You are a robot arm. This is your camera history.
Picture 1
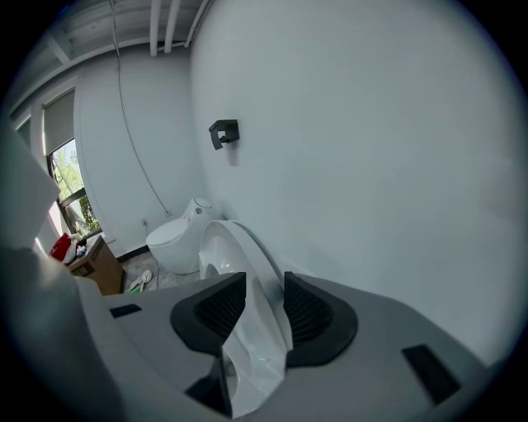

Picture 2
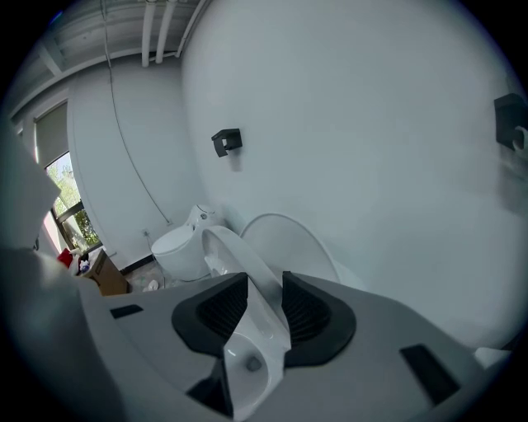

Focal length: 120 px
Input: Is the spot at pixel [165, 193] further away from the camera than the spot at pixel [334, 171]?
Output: yes
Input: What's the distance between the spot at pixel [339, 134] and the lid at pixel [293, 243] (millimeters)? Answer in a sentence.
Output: That's roughly 330 mm.
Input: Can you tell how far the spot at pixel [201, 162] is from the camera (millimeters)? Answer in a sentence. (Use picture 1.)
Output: It's 1299 mm away.
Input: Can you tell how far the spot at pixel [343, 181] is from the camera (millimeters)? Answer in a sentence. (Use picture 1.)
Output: The spot at pixel [343, 181] sits about 266 mm away.
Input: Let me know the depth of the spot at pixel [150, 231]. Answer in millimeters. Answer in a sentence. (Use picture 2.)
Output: The spot at pixel [150, 231] sits about 1226 mm away.
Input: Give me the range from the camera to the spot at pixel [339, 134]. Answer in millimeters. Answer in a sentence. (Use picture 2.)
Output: Its depth is about 288 mm.
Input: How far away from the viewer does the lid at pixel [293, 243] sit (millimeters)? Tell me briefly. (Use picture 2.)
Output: 194 mm.
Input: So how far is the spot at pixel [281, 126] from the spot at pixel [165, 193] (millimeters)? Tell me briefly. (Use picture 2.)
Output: Approximately 1521 mm.
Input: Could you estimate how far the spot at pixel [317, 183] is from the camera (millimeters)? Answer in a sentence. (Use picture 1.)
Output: It's roughly 329 mm from the lens.
